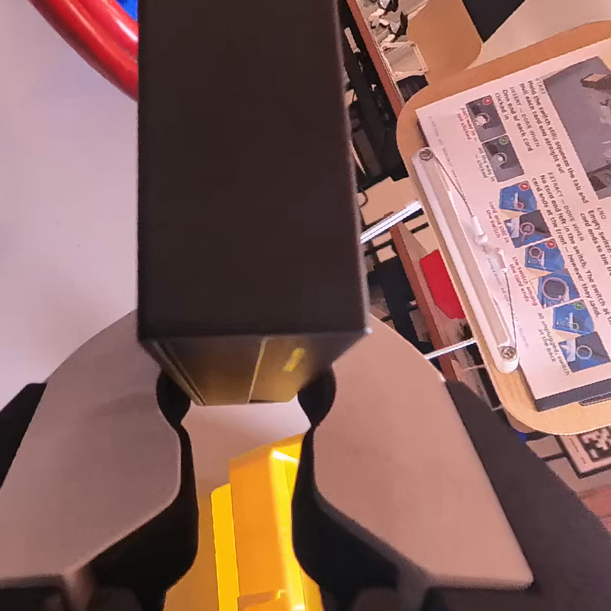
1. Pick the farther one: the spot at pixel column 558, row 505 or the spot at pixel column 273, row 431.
The spot at pixel column 273, row 431.
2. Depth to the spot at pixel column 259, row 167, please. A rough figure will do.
Approximately 6 cm.
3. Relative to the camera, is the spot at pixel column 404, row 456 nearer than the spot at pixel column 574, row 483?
Yes.
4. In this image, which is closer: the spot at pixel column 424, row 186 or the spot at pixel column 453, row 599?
The spot at pixel column 453, row 599.
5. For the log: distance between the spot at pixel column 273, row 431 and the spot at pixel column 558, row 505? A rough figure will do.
Approximately 30 cm.
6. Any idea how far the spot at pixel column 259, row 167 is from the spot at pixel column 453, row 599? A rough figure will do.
Approximately 5 cm.
